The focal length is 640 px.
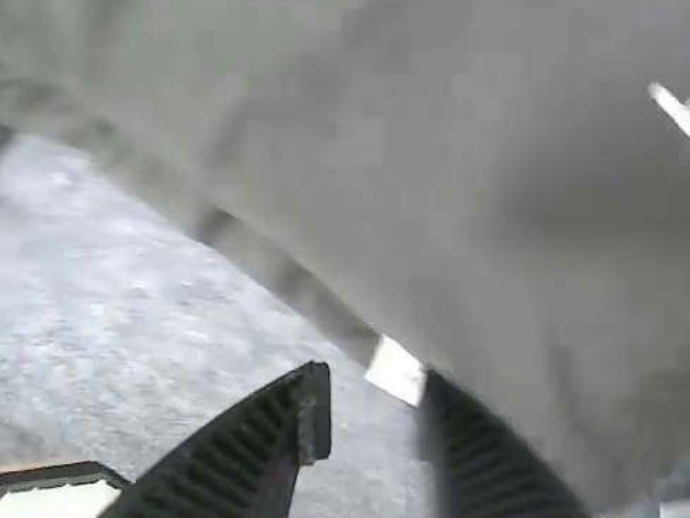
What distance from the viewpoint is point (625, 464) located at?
0.20 metres

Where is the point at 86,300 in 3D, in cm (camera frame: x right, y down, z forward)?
(-8.1, 1.3, 20.5)

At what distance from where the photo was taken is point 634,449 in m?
0.20

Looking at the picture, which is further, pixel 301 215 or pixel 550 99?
pixel 301 215

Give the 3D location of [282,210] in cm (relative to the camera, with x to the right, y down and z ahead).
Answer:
(-1.7, -1.3, 17.7)

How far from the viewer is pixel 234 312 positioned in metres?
0.20

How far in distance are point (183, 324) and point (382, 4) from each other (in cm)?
11.5

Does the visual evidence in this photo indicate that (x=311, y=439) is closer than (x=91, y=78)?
Yes

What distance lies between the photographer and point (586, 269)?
0.17m

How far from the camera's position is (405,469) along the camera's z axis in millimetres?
226

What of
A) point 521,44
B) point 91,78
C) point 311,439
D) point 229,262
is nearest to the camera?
point 311,439

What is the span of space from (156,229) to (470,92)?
9.6cm

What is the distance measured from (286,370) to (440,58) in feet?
0.36

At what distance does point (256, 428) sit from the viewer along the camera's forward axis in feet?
0.36

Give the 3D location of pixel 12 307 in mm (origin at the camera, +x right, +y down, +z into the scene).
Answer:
(-107, 16, 212)

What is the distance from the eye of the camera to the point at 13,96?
6.77 inches

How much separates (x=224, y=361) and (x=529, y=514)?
0.457 ft

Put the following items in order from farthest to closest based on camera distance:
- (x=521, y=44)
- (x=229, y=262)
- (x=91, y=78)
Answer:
1. (x=229, y=262)
2. (x=91, y=78)
3. (x=521, y=44)

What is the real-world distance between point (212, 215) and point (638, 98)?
114 millimetres

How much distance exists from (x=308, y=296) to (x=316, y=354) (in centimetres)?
2.3

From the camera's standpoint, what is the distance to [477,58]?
14.8 cm

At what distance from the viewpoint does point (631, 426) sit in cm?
19.7

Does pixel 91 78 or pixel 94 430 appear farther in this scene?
pixel 94 430
